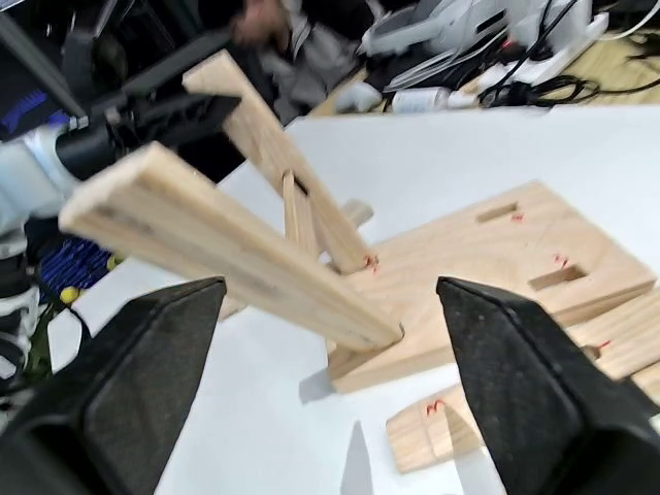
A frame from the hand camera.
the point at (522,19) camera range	474 millimetres
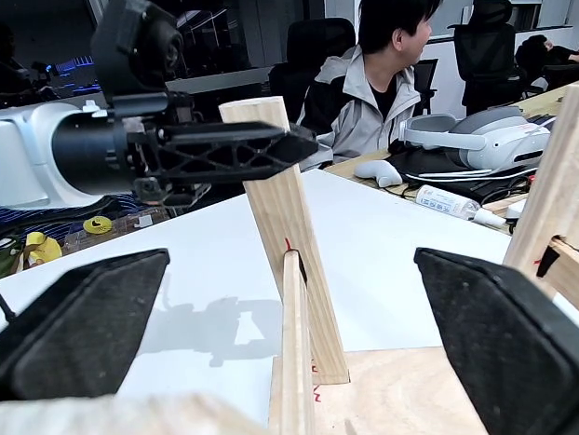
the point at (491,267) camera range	65 millimetres
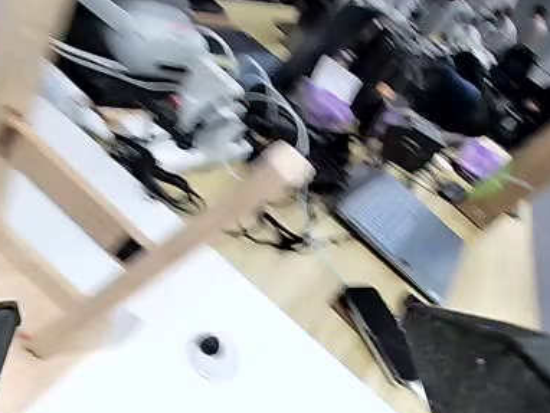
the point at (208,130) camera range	613 millimetres
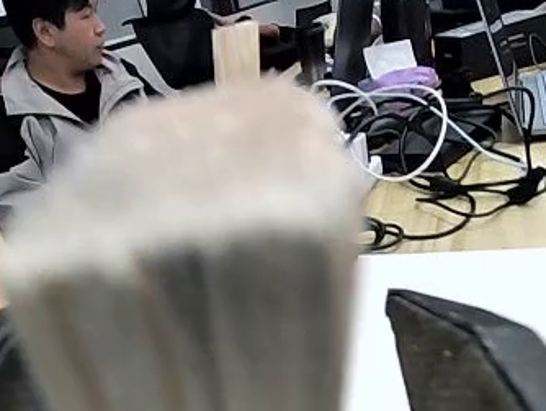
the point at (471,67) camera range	1105 millimetres
